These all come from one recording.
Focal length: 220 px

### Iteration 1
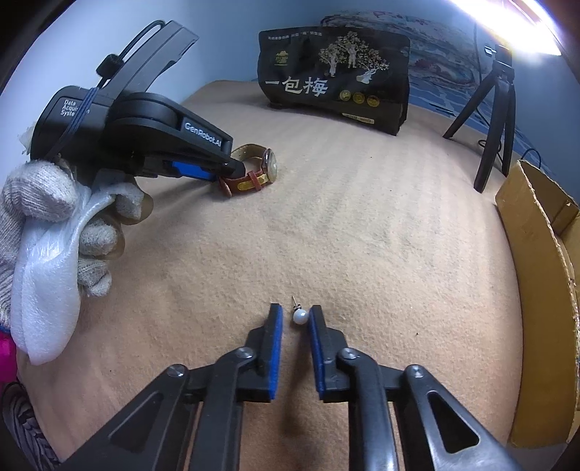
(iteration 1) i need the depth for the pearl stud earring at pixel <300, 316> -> ~0.121 meters
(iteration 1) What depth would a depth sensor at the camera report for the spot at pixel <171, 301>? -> ~0.136 meters

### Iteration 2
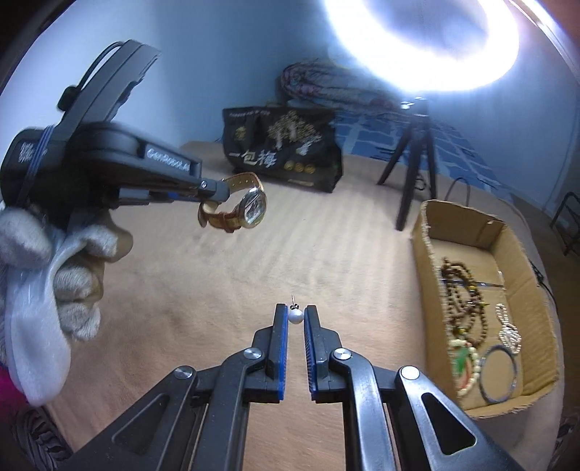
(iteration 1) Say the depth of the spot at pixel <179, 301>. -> ~0.135 meters
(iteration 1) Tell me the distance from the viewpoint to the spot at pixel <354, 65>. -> ~0.204 meters
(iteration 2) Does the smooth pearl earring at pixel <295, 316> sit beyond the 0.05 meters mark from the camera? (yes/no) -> yes
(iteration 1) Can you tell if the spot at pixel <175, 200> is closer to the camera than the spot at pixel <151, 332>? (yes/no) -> no
